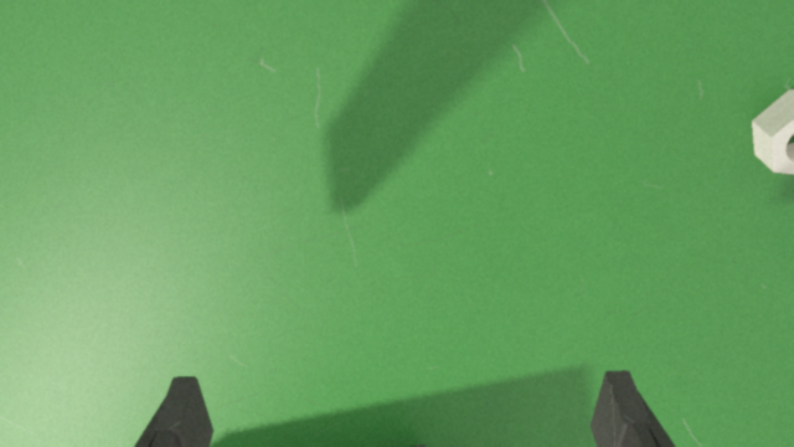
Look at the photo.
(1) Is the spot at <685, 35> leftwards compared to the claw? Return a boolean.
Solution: False
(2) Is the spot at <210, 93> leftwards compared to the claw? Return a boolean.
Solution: True
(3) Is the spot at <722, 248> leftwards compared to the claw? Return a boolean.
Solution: False
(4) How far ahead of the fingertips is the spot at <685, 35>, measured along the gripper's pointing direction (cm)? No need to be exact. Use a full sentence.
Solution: For the fingertips to be even with the spot at <685, 35>, the arm must advance 3 cm.
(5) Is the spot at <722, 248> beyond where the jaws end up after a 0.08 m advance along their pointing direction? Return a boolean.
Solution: False
